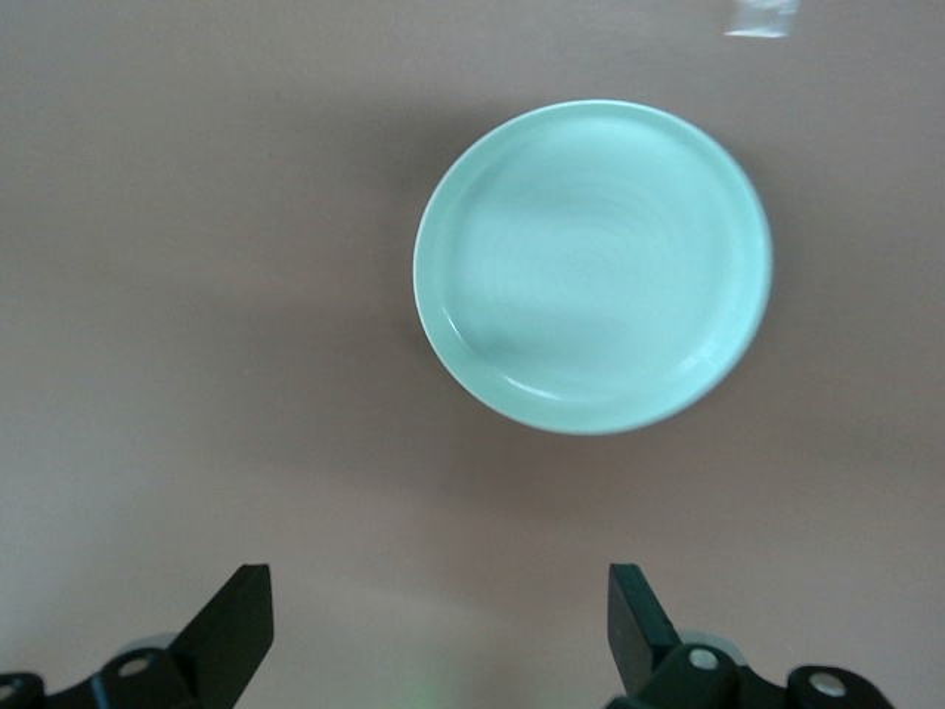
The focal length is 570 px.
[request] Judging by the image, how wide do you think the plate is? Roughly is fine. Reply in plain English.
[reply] The true width of the plate is 186 millimetres.
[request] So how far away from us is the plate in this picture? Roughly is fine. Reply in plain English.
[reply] Seen from the camera, the plate lies at a depth of 311 millimetres.
